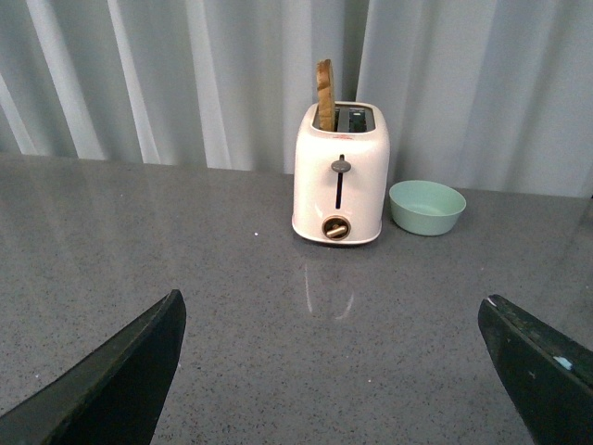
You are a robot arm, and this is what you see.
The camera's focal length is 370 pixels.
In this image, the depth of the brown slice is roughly 19.9 inches.
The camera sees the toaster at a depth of 17.6 inches.
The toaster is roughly 4.8 inches across.
